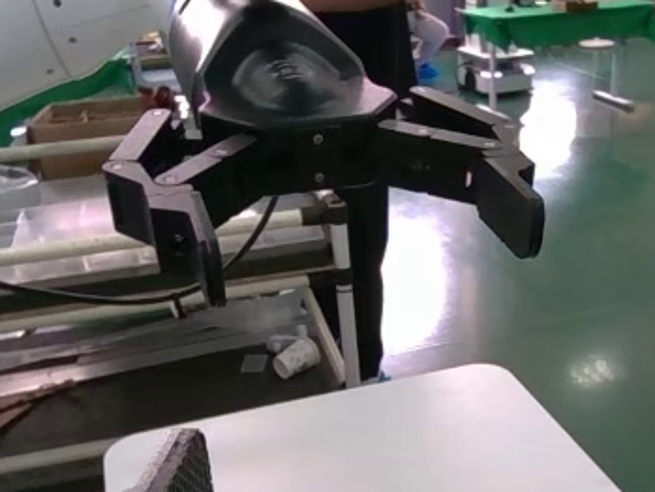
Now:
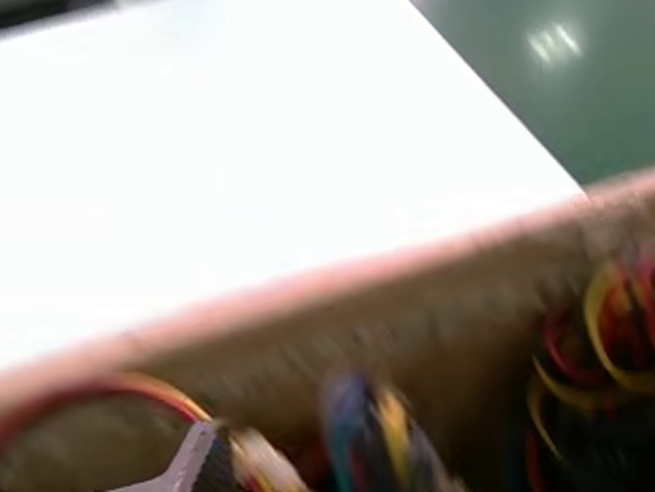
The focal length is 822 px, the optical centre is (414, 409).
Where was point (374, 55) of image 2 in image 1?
[523, 447]
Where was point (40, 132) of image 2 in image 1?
[288, 489]
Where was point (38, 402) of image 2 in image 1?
out of view
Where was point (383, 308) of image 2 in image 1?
out of view
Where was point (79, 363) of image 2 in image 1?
out of view
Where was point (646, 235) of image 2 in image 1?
out of view
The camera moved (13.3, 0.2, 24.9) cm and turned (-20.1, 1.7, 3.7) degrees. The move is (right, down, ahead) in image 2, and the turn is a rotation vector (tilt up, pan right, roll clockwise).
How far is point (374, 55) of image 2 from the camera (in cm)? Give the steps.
Same point in image 1: (523, 447)
Lens distortion: small
Without the rotation = (523, 447) rotated by (20.1, -1.7, -3.7) degrees = (495, 144)
Shift in x = 495 - 374 = 121 px
Pixels from centre = 495 - 414 = 81 px
Depth = (focal length * move right - pixels from centre * move ahead) / shift = (822 * 13.3 - 81 * 24.9) / 121 = (10932.6 - 2016.9) / 121 = 8915.7 / 121 = 73.7 cm
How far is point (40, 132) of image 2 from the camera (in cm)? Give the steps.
Same point in image 1: (288, 489)
Lens distortion: small
Without the rotation = (288, 489) rotated by (20.1, -1.7, -3.7) degrees = (255, 205)
Shift in x = 255 - 40 = 215 px
Pixels from centre = 255 - 414 = -159 px
Depth = (focal length * move right - pixels from centre * move ahead) / shift = (822 * 13.3 - (-159) * 24.9) / 215 = (10932.6 - (-3959.1)) / 215 = 14891.7 / 215 = 69.3 cm
